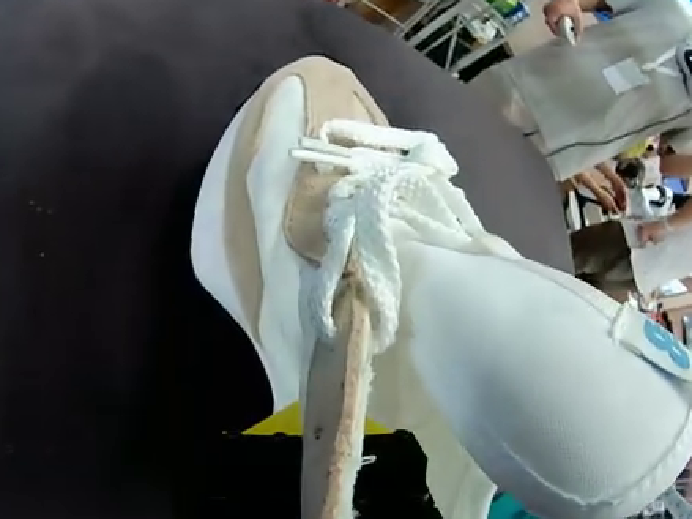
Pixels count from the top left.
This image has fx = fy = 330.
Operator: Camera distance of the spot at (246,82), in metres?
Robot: About 0.243m from the camera.
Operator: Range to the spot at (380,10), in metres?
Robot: It's about 1.556m away.
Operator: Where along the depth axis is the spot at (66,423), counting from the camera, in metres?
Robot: 0.120m.
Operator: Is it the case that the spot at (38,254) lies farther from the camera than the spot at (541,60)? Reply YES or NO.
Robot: NO
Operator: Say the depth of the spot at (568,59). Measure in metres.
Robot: The camera is 0.560m from the spot at (568,59).
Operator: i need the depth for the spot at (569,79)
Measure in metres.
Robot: Maybe 0.588m.
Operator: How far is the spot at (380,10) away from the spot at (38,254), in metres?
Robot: I get 2.080m.
